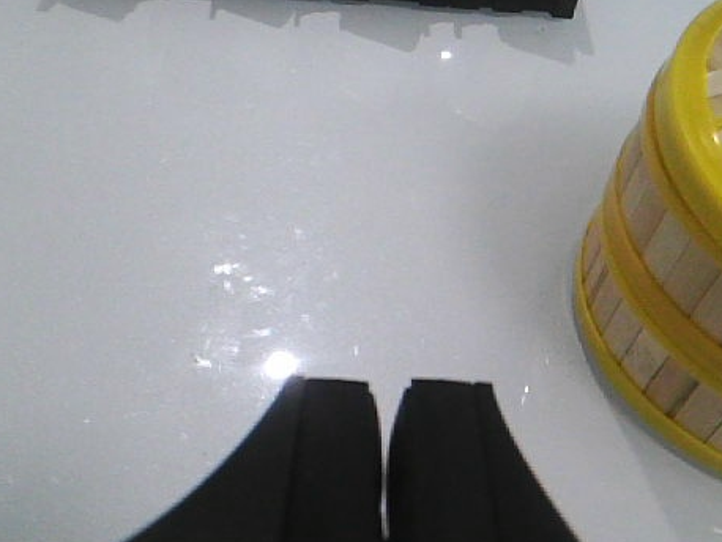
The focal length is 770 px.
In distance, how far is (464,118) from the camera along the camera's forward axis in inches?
20.74

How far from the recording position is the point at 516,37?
0.58m

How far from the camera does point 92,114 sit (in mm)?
506

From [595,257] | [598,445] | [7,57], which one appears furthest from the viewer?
[7,57]

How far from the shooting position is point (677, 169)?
0.31m

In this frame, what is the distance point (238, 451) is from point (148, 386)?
0.31 m

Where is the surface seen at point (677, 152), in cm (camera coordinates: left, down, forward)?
(-12.9, -4.9, 31.3)

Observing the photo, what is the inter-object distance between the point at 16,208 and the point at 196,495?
0.42 m

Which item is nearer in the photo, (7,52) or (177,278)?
(177,278)

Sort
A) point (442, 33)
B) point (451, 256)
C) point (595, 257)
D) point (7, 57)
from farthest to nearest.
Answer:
point (442, 33) > point (7, 57) > point (451, 256) > point (595, 257)

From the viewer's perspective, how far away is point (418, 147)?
1.663 feet

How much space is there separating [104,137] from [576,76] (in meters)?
0.33

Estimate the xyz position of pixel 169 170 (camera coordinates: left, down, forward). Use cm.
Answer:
(11.7, -6.2, 47.9)

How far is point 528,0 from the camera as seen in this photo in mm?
594

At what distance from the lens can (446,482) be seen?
0.09 meters

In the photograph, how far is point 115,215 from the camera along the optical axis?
1.491ft

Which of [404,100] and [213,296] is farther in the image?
[404,100]

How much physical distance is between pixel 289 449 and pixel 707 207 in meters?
0.26

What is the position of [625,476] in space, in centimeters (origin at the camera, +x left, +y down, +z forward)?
(-12.8, 10.0, 37.4)

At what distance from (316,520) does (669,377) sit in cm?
31.7

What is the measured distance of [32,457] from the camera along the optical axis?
36.2 cm

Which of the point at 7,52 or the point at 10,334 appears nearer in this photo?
the point at 10,334
